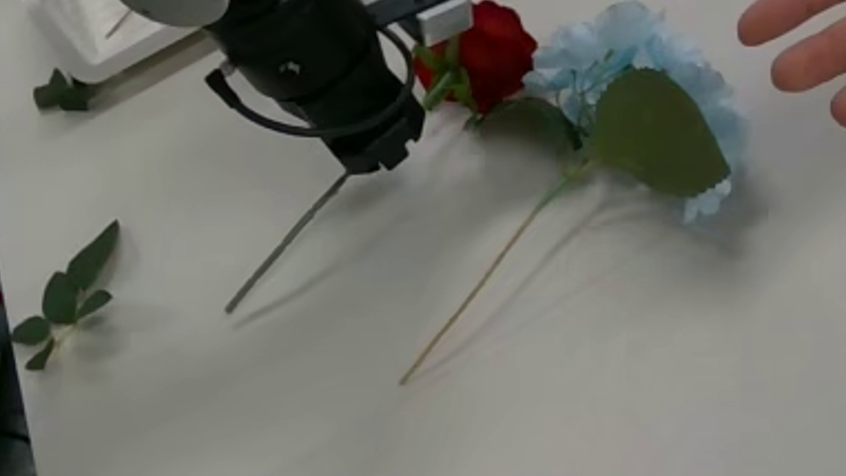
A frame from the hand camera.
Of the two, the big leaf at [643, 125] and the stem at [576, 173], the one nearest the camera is the big leaf.
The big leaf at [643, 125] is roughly 8.5 centimeters across.
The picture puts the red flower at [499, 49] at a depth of 63.3 centimeters.
